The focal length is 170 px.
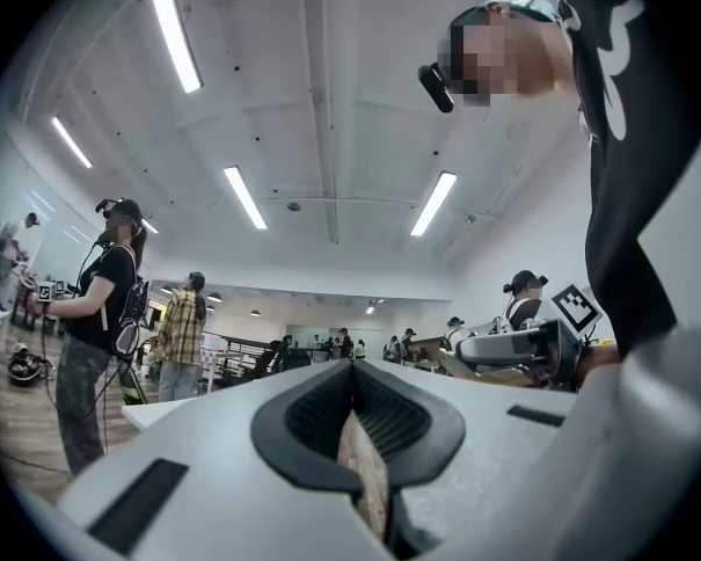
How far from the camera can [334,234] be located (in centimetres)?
374.8

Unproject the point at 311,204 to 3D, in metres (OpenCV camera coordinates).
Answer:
(-0.759, -1.459, 3.159)

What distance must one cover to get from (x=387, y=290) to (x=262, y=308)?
4.15m

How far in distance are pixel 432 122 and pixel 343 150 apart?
3.991 ft

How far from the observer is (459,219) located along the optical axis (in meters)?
2.97

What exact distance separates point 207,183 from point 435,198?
403.6 cm

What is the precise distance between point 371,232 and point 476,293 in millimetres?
2566

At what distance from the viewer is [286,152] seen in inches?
86.57

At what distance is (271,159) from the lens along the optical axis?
2306 millimetres

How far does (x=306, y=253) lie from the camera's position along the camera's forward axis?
12.932 ft

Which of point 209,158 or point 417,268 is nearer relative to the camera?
point 209,158

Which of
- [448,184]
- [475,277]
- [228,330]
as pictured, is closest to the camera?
[448,184]

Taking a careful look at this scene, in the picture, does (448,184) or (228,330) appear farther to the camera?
(228,330)

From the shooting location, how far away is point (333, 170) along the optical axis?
2.29 metres

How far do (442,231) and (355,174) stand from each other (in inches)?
84.14

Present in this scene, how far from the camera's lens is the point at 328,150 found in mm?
2033

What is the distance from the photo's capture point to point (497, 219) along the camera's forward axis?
2.42 meters

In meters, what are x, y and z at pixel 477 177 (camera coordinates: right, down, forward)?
(2.004, -1.611, 2.142)

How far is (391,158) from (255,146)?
2045 millimetres

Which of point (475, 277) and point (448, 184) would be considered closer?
point (448, 184)

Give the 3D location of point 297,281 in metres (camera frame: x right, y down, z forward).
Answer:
(-1.152, 0.014, 3.695)

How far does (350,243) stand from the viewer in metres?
4.08

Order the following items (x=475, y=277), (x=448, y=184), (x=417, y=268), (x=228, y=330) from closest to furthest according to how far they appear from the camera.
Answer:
(x=448, y=184) < (x=475, y=277) < (x=417, y=268) < (x=228, y=330)
